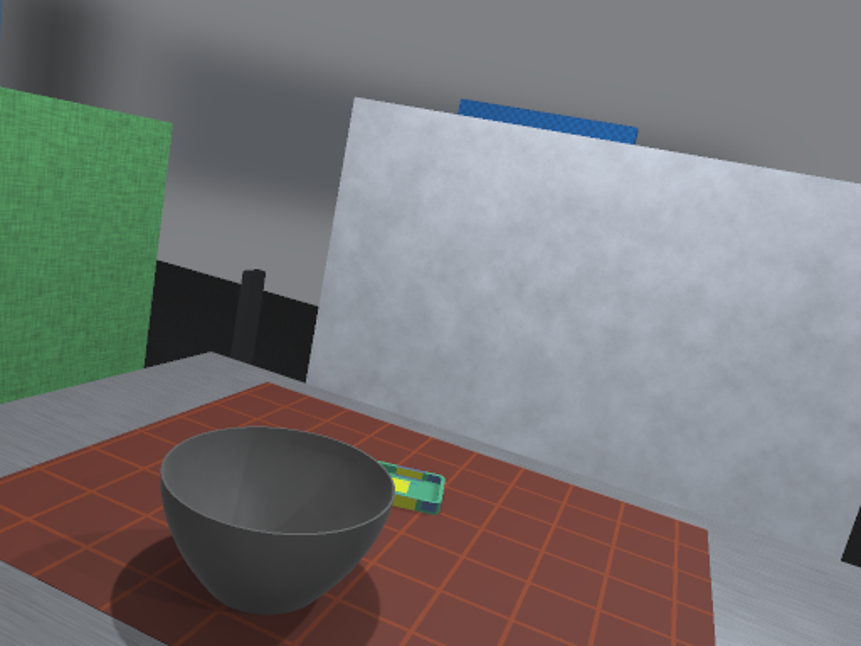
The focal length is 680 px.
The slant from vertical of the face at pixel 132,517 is 90 degrees.
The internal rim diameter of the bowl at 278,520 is 155 millimeters.
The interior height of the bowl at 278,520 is 79 millimeters.
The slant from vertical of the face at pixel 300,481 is 24 degrees.
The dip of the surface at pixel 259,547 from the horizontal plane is 81 degrees.
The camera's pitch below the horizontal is 12 degrees.
